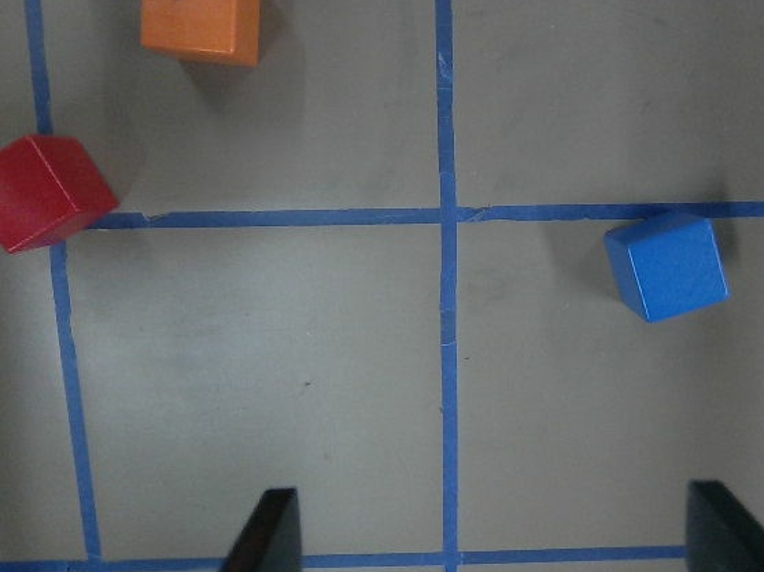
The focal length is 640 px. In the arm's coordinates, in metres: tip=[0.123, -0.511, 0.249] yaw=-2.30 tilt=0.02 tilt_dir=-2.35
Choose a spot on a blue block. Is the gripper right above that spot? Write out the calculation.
Blue block: pixel (665, 262)
Going straight down, the gripper lands at: (453, 314)
Gap right in the picture ≈ 0.117 m
Gap up in the picture ≈ 0.037 m
Picture right, in the arm's axes = (cos(yaw), sin(yaw)) = (cos(-2.30), sin(-2.30)) = (-0.666, -0.746)
Picture up, in the arm's axes = (-sin(yaw), cos(yaw)) = (0.746, -0.666)
Move = gap right · picture right + gap up · picture up = 0.117 · (-0.666, -0.746) + 0.037 · (0.746, -0.666) = (-0.050, -0.112) m
Target = tip + move = (0.123, -0.511) + (-0.050, -0.112) = (0.073, -0.623) m
Distance to move = √((-0.050)² + (-0.112)²) = 0.123 m
Lined up (within 0.02 m)? 0.123 ≥ 0.02, so no
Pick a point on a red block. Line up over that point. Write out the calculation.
Red block: pixel (56, 194)
Going straight down, the gripper lands at: (453, 314)
Gap right in the picture ≈ -0.214 m
Gap up in the picture ≈ 0.082 m
Picture right, in the arm's axes = (cos(yaw), sin(yaw)) = (cos(-2.30), sin(-2.30)) = (-0.666, -0.746)
Picture up, in the arm's axes = (-sin(yaw), cos(yaw)) = (0.746, -0.666)
Move = gap right · picture right + gap up · picture up = -0.214 · (-0.666, -0.746) + 0.082 · (0.746, -0.666) = (0.204, 0.105) m
Target = tip + move = (0.123, -0.511) + (0.204, 0.105) = (0.327, -0.406) m
Distance to move = √(0.204² + 0.105²) = 0.229 m
Lined up before moving (within 0.02 m)? 0.229 ≥ 0.02, so no
